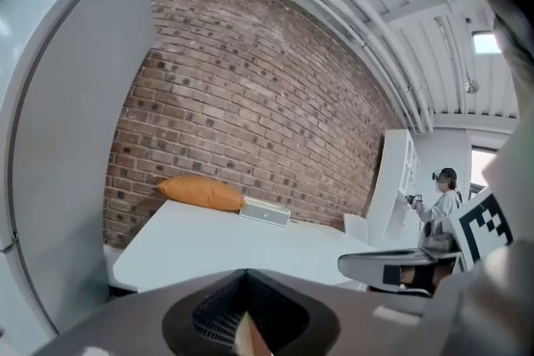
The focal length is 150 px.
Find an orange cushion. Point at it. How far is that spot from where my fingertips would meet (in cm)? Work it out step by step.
Where the fingertips would meet: at (258, 267), depth ≈ 11.0 cm
Orange cushion: at (195, 190), depth ≈ 58.7 cm
Ahead = object depth − fingertip depth = 58.7 − 11.0 = 47.7 cm
Right of the fingertips ≈ -22.8 cm
Down from the fingertips ≈ -9.4 cm
Straight-line distance = √(ahead² + right² + down²) = √(47.7² + (-22.8)² + (-9.4)²) = 53.7 cm
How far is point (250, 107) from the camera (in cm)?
74.4
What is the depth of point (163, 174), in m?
0.675
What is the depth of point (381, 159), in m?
1.376
